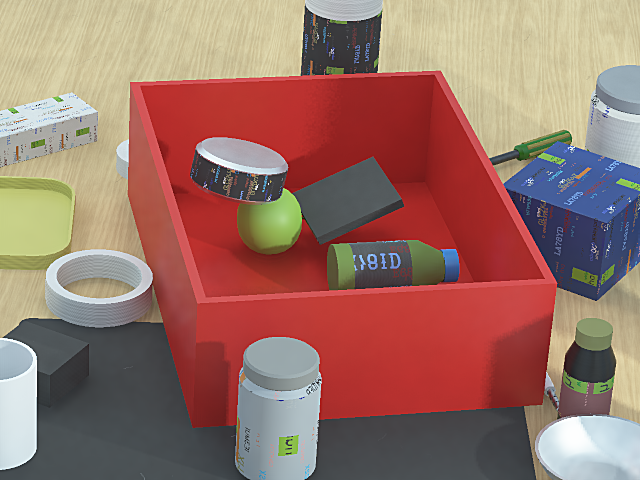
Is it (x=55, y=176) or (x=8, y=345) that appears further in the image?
(x=55, y=176)

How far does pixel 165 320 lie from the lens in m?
2.180

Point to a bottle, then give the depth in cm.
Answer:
(389,265), 221.7 cm

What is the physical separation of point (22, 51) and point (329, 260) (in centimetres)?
56.9

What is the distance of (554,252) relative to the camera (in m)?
2.275

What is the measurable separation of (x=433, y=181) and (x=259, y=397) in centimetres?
52.4

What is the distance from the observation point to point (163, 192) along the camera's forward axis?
2152 millimetres

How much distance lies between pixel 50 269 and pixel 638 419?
53.5 centimetres

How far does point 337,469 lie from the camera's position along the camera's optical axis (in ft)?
6.609

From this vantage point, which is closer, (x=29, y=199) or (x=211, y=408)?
(x=211, y=408)

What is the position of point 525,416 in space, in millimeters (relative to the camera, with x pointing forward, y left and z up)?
(2097, -173, -148)

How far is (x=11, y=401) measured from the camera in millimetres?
1959

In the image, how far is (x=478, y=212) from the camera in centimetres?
225.4

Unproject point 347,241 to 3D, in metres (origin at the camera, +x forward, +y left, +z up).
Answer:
(2.332, -0.026, -0.001)

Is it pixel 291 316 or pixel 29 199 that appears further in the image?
pixel 29 199

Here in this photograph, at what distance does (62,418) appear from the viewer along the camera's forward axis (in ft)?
6.743

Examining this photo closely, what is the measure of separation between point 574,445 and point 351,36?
55.3 centimetres

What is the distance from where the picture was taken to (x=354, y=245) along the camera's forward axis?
2.226m
